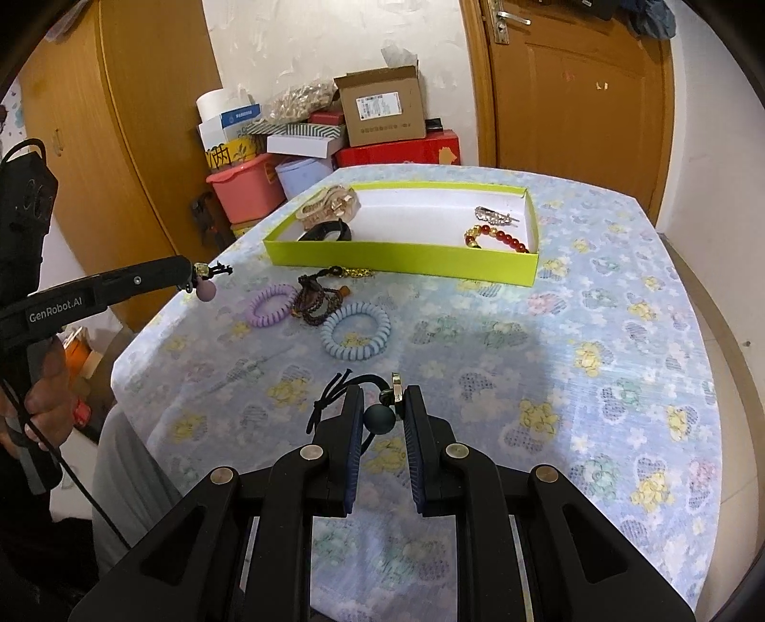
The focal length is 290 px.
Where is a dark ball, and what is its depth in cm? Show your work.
Pixel: (379, 419)
Opposite edges: (367, 429), (391, 408)
Span in the image = sqrt((391 - 367)^2 + (429 - 408)^2) = 32 px
True span: about 1.3 cm
Distance = focal length * true span / span in the image = 290 * 1.3 / 32 = 11.8 cm
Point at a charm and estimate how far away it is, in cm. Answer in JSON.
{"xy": [207, 290], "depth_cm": 17.6}
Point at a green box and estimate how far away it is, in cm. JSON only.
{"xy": [402, 261], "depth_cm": 25.2}
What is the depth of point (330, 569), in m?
0.107
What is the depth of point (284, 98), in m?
0.656
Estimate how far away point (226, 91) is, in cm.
66.6
